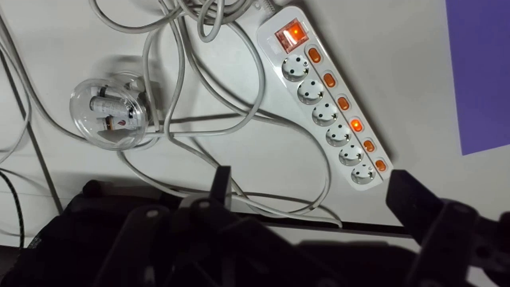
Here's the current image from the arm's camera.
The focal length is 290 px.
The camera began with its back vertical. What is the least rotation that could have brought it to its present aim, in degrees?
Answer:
61
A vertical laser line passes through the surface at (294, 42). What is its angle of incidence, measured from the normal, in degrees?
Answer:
2
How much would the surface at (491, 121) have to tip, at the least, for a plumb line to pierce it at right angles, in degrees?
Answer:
1
